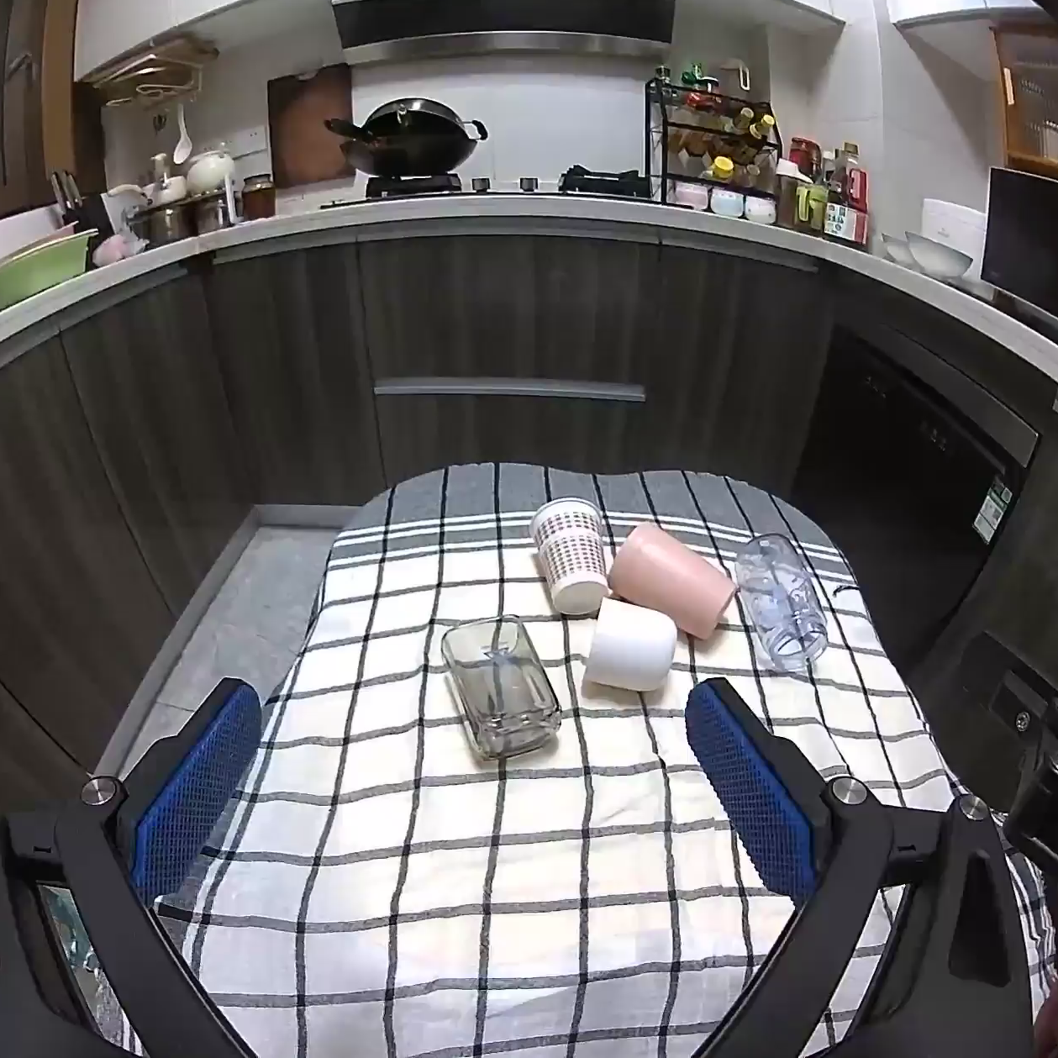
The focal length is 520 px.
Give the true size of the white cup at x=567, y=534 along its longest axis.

11.1 centimeters

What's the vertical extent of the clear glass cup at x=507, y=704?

5.5 centimeters

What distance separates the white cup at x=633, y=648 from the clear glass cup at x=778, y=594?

15.4 centimeters

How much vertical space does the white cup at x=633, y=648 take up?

6.4 centimeters

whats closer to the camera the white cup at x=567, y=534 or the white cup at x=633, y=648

the white cup at x=633, y=648

